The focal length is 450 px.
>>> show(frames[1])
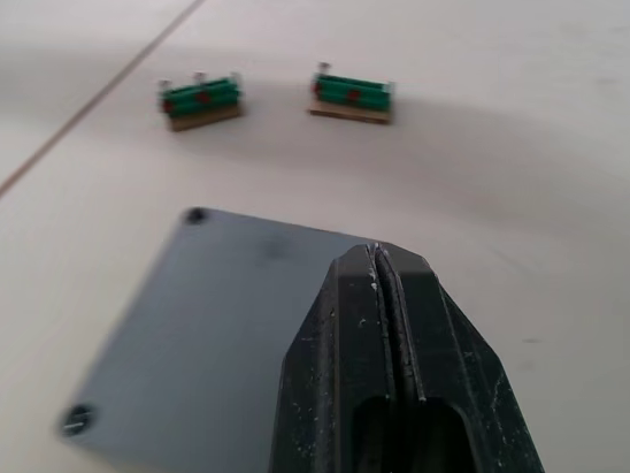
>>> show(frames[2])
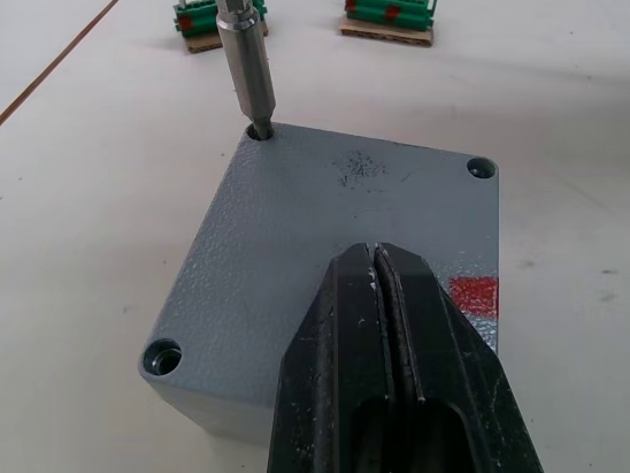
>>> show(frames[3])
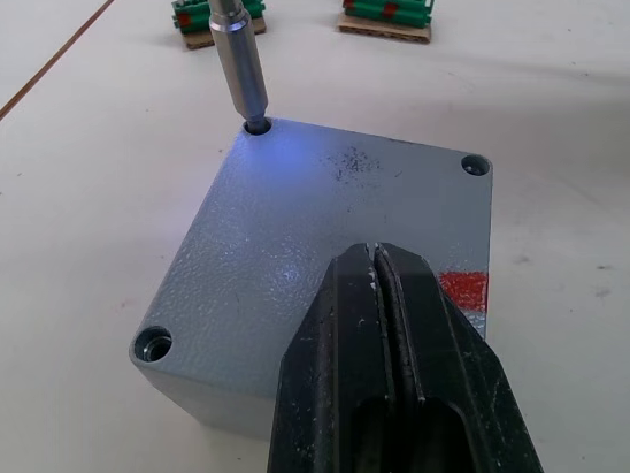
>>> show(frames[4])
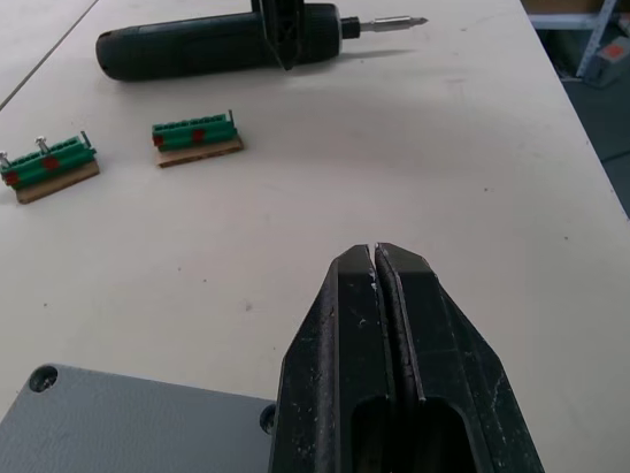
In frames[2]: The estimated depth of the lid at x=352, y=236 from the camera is 4 inches.
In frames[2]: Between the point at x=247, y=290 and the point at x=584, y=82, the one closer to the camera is the point at x=247, y=290.
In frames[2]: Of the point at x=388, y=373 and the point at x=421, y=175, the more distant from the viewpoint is the point at x=421, y=175.
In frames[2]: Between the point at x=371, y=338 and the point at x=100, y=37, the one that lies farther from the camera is the point at x=100, y=37.
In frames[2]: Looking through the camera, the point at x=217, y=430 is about 5 inches away.
